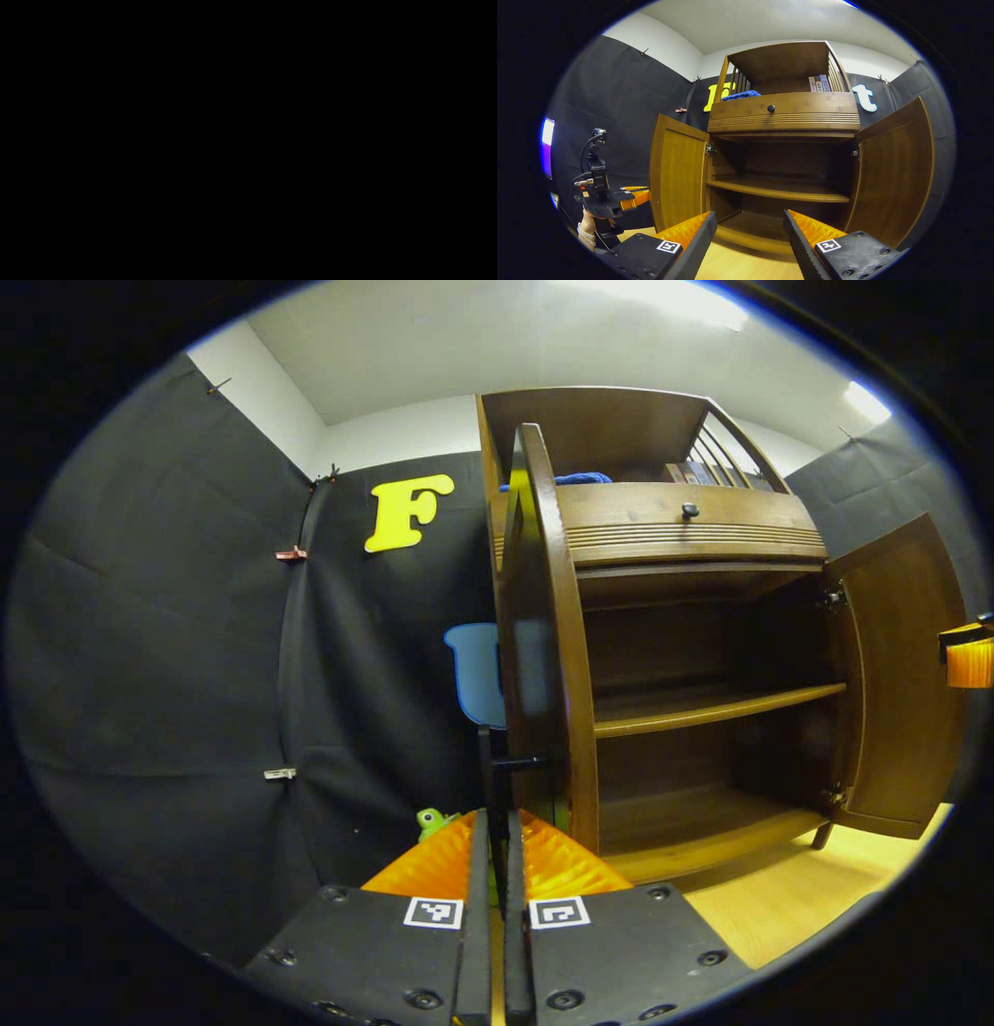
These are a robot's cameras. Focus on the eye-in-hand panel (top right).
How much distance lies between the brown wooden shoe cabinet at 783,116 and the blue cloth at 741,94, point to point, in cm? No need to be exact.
25 cm
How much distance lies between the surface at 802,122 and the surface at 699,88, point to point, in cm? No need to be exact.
125 cm
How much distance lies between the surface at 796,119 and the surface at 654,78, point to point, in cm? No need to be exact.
124 cm
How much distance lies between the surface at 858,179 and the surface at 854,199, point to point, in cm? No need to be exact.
7 cm
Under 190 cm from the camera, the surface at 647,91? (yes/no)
yes
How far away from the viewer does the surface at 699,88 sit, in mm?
1322 mm
